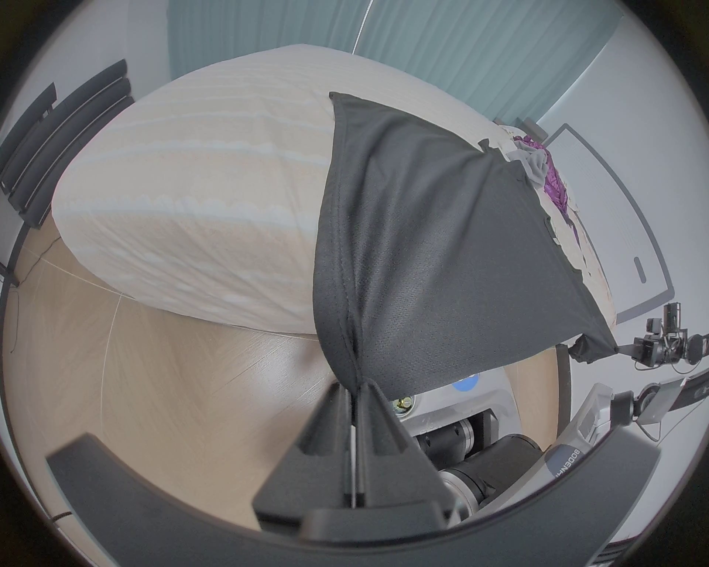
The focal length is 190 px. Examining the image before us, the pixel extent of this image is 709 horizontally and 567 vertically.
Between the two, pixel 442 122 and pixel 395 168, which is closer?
pixel 395 168

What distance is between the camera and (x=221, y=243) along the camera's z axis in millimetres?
157

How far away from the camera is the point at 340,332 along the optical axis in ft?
0.352

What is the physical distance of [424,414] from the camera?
26.9cm

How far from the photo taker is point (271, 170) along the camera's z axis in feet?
0.503

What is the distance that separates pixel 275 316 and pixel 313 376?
0.274m

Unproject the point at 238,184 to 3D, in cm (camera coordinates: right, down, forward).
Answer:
(-10.1, -8.7, 14.1)

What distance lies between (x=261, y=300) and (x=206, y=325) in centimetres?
34.2

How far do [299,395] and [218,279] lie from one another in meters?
0.394

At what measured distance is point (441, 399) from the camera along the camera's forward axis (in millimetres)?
283

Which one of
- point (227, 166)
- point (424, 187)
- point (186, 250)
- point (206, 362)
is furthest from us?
point (206, 362)

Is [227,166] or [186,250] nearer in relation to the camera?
[227,166]

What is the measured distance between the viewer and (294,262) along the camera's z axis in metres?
0.184

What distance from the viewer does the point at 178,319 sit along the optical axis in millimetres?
418

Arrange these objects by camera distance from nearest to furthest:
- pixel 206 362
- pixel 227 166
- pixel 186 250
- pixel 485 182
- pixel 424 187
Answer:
pixel 227 166, pixel 186 250, pixel 424 187, pixel 485 182, pixel 206 362

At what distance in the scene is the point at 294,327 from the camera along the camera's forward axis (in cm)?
36.3

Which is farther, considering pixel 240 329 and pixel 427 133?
pixel 240 329

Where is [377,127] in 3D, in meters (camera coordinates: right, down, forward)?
(0.033, -0.218, 0.222)

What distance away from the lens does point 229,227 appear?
0.480ft

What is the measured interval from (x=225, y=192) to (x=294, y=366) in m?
0.468

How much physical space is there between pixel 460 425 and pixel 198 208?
1.841 feet

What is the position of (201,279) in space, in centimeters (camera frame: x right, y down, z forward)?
(-19.7, -0.7, 20.8)

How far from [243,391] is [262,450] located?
16.5 centimetres
